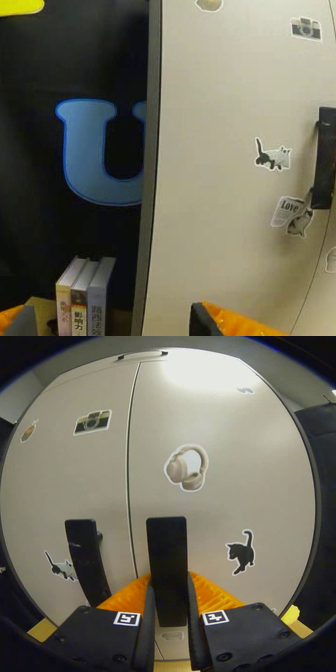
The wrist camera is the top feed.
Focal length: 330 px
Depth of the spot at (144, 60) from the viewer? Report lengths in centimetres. 77.7 centimetres
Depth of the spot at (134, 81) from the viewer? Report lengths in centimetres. 78.2 centimetres
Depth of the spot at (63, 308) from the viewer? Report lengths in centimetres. 55.0 centimetres
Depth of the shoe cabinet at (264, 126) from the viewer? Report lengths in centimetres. 40.6 centimetres
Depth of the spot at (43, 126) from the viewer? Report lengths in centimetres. 77.9 centimetres
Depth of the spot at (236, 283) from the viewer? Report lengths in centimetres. 44.0 centimetres
